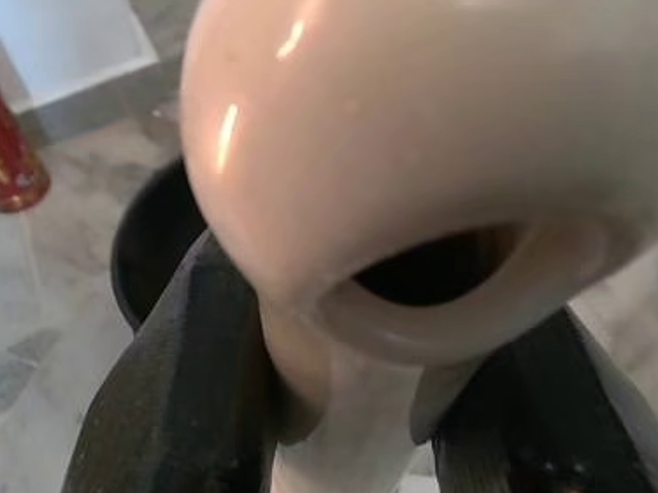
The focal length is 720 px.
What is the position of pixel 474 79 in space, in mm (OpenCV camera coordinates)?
(11, -13, 55)

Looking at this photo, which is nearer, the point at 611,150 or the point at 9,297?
the point at 611,150

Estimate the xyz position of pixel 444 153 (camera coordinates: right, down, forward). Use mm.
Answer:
(9, -8, 58)

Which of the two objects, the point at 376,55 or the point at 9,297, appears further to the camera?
the point at 9,297

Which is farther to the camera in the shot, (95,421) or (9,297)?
(9,297)

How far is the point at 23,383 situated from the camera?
2.833 ft

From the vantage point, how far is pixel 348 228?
0.06 m

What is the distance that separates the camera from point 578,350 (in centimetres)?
6.9

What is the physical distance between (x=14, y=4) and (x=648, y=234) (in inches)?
40.71

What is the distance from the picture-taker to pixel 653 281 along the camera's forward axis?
91.9 cm

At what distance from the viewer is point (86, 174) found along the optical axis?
105.2 centimetres

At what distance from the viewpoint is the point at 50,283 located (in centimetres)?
93.9

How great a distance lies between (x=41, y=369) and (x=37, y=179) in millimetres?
293

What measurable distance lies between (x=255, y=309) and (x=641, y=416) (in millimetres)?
37

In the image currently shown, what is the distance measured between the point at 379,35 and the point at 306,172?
1.3 centimetres

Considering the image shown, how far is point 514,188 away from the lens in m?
0.06

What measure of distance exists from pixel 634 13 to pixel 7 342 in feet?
3.13

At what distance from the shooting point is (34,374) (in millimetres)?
868

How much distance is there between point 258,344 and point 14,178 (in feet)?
3.32

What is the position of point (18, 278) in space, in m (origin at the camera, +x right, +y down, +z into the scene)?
(-0.425, 0.044, 0.947)

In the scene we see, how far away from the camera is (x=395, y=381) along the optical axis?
6.6cm
